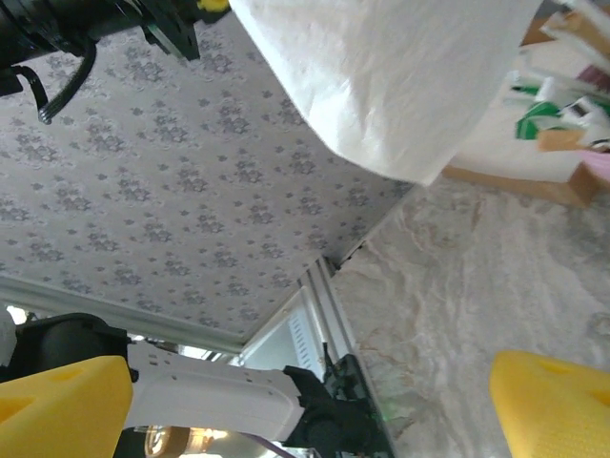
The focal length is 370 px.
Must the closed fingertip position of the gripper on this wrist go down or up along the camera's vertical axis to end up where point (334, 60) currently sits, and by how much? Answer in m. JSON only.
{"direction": "up", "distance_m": 0.135}

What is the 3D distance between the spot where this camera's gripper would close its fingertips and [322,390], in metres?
0.40

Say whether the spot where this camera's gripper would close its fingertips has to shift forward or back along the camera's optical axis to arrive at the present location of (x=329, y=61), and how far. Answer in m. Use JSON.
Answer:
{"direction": "forward", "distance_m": 0.127}

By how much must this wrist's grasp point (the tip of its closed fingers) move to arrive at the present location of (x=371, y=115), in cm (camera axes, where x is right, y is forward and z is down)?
(4.3, 16.1, -11.3)

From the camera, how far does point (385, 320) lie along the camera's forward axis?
1.821ft

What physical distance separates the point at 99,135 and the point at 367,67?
420 mm

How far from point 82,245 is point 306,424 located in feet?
1.48

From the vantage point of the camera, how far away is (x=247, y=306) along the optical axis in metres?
0.78

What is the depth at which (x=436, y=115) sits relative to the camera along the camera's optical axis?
0.850 ft

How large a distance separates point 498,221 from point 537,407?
1.470 feet

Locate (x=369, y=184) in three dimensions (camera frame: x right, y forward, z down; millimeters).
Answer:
(111, 654, -79)

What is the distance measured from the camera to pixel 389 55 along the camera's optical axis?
0.22 meters

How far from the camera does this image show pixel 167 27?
21.4 centimetres

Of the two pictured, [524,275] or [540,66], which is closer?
[540,66]

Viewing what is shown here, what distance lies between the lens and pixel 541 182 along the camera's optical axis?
0.40 meters

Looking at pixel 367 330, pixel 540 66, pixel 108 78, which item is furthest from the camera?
pixel 367 330

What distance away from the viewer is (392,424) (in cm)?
48.2

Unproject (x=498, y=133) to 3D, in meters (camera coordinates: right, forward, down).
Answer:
(0.259, 0.496, -0.129)

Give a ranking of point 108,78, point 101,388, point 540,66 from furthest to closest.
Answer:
point 108,78 > point 540,66 > point 101,388

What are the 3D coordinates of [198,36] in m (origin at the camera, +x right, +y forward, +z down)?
(-0.130, 0.448, -0.234)

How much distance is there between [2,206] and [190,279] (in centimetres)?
30.3

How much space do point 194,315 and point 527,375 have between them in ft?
2.47

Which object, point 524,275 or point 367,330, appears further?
point 367,330

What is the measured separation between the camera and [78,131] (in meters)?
0.49

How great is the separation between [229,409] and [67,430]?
337 mm

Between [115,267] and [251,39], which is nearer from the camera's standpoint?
[251,39]

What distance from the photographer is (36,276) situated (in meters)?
0.62
